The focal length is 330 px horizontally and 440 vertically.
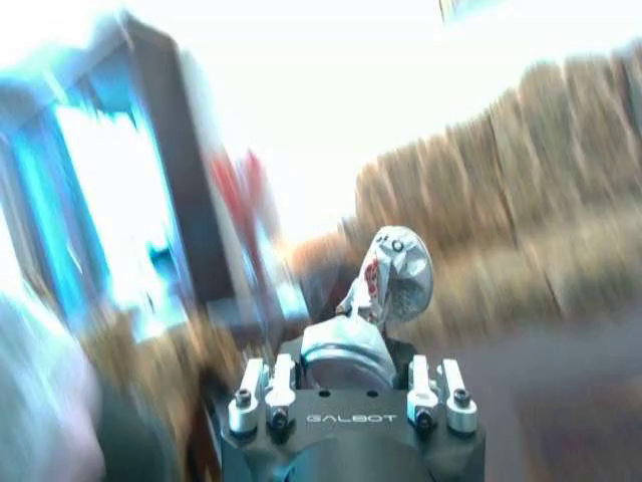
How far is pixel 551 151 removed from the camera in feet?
3.449

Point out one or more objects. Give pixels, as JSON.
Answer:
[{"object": "crumpled wrapper", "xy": [392, 270]}]

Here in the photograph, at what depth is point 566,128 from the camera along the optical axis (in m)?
1.033

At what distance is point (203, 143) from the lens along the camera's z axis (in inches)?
70.96

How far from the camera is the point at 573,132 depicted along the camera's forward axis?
3.356 ft
